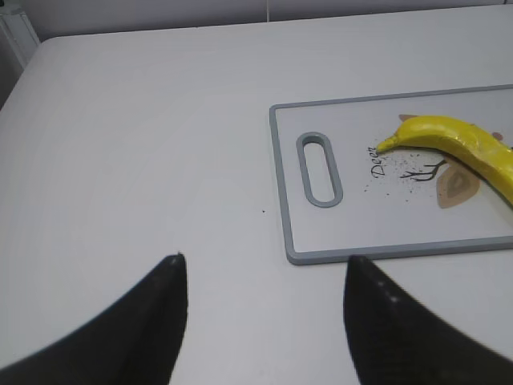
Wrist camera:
1. What is the current distance between the fingertips and the board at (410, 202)? No need to be exact. Don't use digits.
thirty-two centimetres
